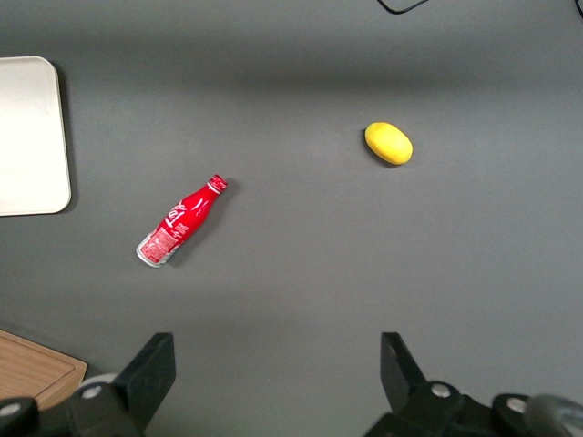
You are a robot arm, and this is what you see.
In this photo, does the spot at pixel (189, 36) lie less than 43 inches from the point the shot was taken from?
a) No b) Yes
b) Yes
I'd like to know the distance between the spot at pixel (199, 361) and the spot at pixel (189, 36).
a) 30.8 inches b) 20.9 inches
b) 20.9 inches
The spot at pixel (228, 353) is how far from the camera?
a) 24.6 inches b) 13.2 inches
a) 24.6 inches
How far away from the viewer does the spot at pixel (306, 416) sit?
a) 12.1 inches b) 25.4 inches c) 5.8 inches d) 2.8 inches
b) 25.4 inches
